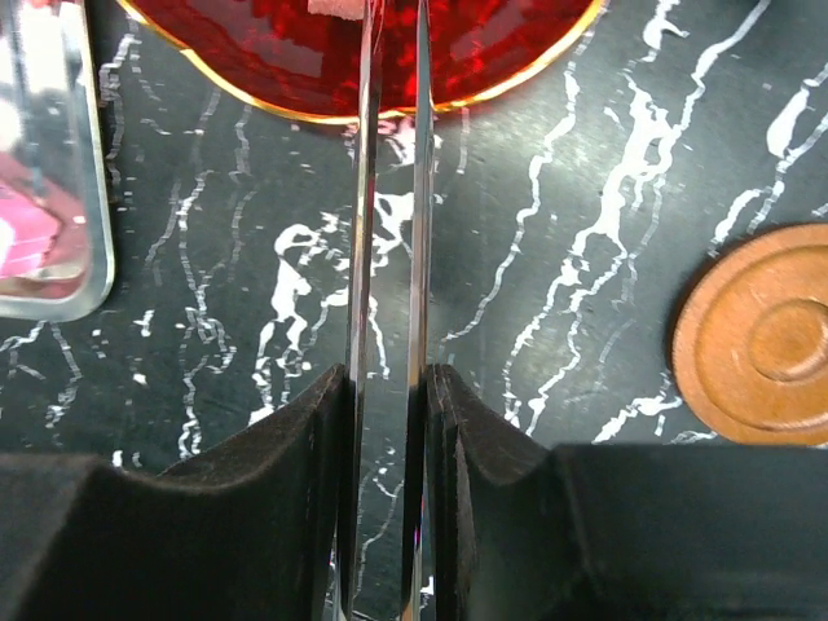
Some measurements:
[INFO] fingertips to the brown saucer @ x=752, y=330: 7.4 inches
